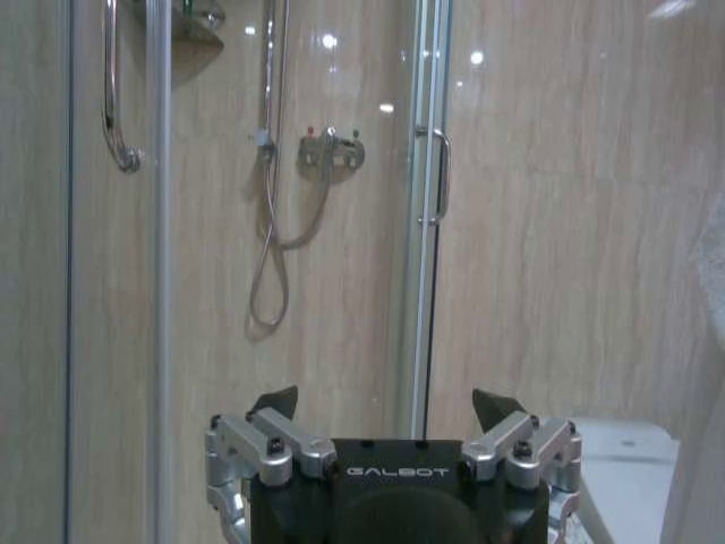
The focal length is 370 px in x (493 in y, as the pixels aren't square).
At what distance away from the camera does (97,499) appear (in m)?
1.005

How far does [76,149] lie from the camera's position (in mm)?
407

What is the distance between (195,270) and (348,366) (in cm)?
55.8

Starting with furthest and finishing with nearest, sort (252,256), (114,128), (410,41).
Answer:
(252,256) > (410,41) > (114,128)

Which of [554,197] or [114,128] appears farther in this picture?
[554,197]

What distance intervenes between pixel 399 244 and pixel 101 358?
89.6 cm

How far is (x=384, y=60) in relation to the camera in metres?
1.230

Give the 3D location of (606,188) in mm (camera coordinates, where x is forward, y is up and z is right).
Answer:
(1279, 224, 824)

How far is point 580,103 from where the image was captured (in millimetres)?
1260

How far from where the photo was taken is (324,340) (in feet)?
4.048

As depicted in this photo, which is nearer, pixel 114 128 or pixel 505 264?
pixel 114 128

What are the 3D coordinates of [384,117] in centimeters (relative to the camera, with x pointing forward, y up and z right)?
(123.3, 39.5, 4.9)

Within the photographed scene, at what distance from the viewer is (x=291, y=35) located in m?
1.196

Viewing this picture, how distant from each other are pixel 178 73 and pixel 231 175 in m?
0.291

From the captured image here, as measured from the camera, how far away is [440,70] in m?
0.802

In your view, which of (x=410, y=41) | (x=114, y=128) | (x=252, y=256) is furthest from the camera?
(x=252, y=256)

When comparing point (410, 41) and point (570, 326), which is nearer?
point (410, 41)

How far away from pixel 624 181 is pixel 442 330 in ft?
2.459

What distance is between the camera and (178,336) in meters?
1.200

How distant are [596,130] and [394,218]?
0.735m

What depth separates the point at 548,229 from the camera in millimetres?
1274

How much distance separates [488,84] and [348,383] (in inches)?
35.22

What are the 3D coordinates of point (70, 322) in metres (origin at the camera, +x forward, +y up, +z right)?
(0.414, -0.041, -0.340)
